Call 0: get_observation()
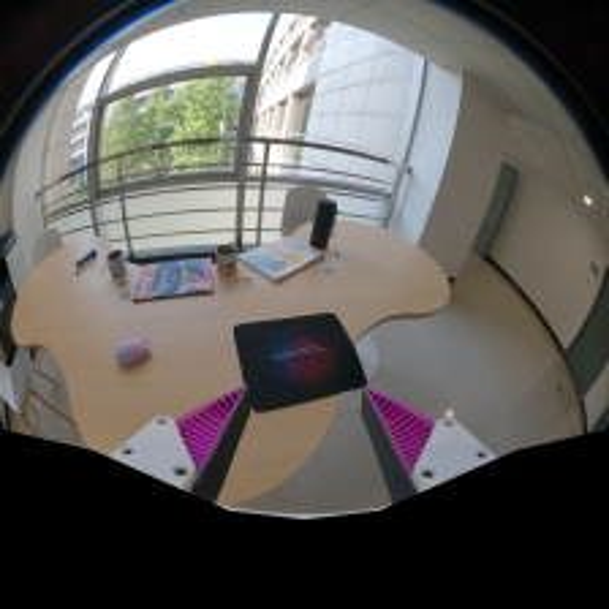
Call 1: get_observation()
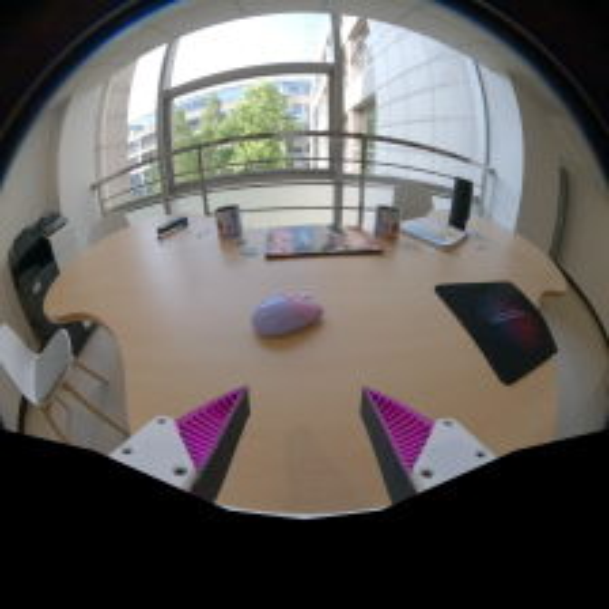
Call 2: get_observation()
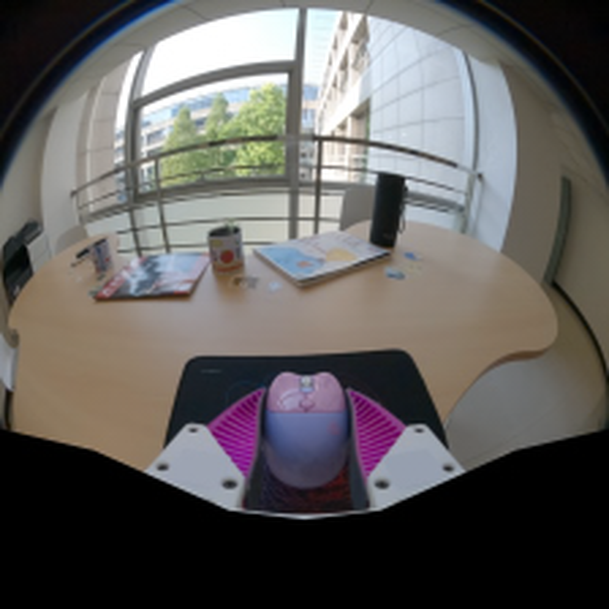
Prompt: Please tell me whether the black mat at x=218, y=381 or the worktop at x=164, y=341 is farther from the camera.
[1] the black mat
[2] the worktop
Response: 2

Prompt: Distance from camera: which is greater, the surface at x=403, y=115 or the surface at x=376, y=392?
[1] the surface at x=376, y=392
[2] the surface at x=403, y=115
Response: 2

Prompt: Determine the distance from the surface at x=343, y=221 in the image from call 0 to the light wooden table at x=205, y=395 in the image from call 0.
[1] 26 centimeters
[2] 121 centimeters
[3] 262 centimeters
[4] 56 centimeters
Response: 2

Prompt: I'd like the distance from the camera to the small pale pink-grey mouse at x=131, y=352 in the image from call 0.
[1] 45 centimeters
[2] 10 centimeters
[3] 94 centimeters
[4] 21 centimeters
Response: 1

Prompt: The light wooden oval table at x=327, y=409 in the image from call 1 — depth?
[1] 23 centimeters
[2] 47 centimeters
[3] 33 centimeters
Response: 1

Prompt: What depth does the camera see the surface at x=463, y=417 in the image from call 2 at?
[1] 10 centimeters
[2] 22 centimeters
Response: 2

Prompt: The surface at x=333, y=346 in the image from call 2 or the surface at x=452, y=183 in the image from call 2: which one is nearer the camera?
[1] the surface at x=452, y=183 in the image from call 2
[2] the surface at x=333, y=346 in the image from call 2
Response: 2

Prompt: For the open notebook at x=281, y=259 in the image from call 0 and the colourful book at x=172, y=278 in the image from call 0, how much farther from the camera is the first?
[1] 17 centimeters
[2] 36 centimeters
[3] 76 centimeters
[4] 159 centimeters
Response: 1

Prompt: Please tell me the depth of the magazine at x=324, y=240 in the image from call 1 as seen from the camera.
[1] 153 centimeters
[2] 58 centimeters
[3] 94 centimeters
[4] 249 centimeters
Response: 2

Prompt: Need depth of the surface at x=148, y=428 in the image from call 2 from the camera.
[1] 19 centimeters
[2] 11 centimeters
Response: 1

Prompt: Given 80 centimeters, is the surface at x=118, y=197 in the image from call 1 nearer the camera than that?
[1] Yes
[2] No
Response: 2

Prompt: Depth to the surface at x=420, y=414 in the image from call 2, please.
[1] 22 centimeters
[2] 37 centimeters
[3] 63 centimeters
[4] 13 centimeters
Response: 1

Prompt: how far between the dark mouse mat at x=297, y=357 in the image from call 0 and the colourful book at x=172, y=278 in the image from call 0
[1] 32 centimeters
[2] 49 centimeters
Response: 2

